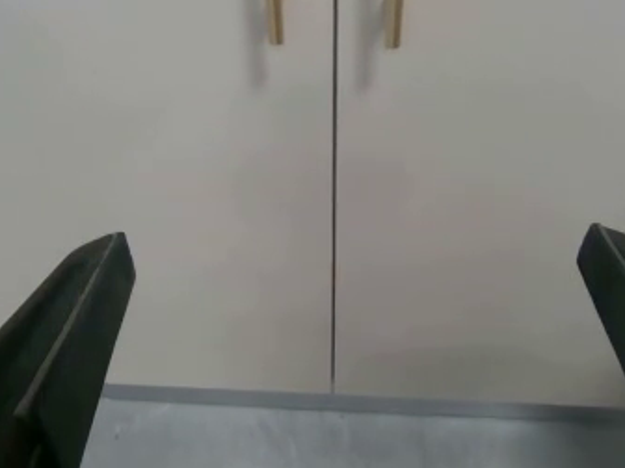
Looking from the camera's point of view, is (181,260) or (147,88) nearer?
(147,88)

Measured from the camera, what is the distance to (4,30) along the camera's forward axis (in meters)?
0.43

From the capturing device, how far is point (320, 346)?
623 millimetres

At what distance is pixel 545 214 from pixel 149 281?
364 mm

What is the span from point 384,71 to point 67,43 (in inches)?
8.76

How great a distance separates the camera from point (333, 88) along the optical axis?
17.41 inches

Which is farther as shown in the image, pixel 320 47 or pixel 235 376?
pixel 235 376

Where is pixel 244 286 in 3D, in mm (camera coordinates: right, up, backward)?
(-65, -51, -575)

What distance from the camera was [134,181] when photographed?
50.3cm

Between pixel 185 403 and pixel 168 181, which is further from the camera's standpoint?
pixel 185 403

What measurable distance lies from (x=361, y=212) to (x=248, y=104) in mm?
131

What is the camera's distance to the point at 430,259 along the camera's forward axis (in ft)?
1.77

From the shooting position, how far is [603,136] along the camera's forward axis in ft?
1.49

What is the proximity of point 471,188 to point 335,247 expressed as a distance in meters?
0.13

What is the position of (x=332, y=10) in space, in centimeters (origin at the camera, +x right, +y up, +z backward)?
(1.3, 14.6, -40.5)

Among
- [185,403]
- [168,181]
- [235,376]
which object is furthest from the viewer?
[185,403]

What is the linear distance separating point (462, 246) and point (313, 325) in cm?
17.2

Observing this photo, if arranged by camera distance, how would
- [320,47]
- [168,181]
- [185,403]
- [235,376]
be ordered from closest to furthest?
[320,47] → [168,181] → [235,376] → [185,403]

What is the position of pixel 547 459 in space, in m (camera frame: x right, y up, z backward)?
(0.287, -0.276, -0.716)

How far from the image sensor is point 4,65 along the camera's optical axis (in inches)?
17.56

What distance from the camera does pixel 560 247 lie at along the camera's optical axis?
522 millimetres

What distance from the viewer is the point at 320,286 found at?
1.867ft

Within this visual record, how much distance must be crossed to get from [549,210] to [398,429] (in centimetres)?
37.1
